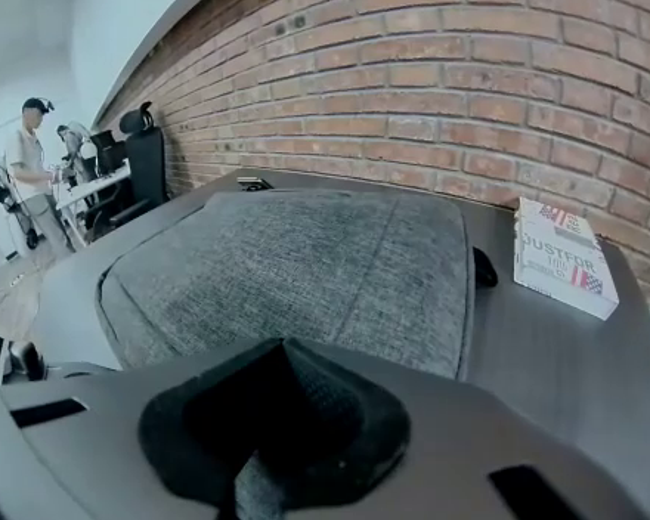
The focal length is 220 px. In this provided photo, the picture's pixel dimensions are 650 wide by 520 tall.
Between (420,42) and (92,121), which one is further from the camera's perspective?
(92,121)

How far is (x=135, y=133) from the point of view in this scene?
932 millimetres

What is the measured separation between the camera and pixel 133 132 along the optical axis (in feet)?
2.976

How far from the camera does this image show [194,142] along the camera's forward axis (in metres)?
0.925

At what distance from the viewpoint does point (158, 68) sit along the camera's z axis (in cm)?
71.6

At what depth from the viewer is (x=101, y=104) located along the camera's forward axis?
3.741 feet

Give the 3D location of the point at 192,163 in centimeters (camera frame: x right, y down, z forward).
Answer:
(-74.1, -54.3, 104.3)

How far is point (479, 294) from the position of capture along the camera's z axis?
0.294 metres

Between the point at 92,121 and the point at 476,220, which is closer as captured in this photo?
the point at 476,220

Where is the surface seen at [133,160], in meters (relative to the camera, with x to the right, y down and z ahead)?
(-1.228, -0.627, 1.025)

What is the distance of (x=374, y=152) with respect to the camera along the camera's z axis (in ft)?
1.766

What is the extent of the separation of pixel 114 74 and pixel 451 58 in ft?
6.052

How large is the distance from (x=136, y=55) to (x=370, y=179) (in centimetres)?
133.3

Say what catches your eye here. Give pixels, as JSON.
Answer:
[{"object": "bag", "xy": [299, 265]}]

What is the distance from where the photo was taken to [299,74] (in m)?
0.488

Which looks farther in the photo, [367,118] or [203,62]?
[203,62]

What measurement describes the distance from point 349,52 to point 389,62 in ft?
0.335

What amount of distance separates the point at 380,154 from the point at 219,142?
718 mm
